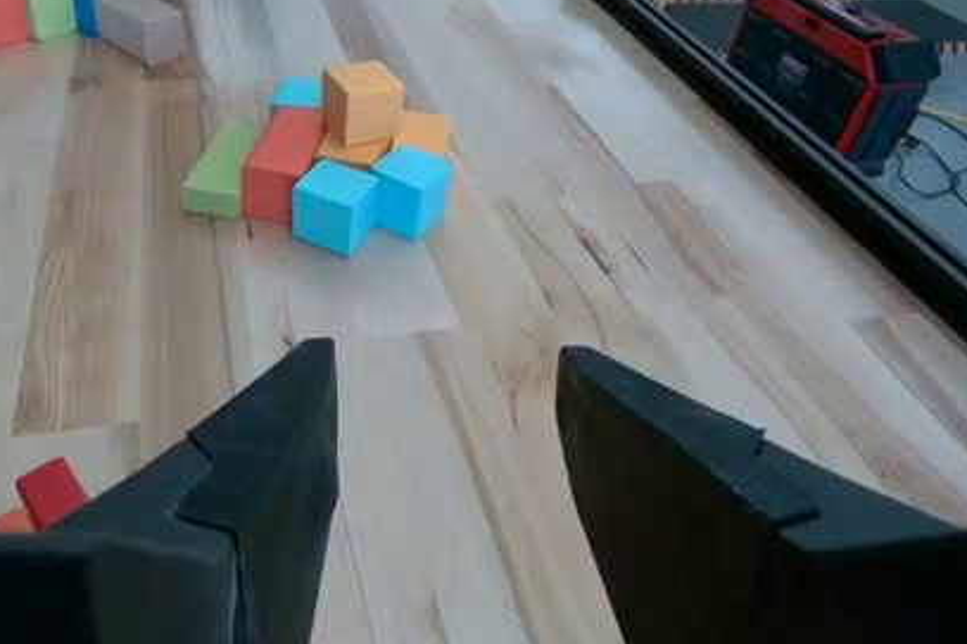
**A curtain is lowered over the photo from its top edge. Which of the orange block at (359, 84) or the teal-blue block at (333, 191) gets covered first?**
The orange block.

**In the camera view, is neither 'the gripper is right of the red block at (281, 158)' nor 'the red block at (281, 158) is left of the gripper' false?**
Yes.

